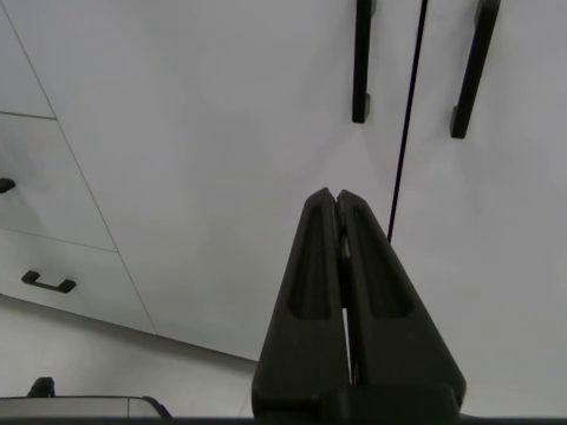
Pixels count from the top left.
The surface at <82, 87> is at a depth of 41.2 cm.
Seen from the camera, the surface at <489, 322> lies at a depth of 40.0 cm.
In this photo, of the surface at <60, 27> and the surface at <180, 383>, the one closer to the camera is the surface at <60, 27>.
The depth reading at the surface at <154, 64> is 36.1 cm.
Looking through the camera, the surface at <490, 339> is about 41.4 cm away.
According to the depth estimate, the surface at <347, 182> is 35.8 cm from the camera.
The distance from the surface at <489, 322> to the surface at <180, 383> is 58.9 cm.
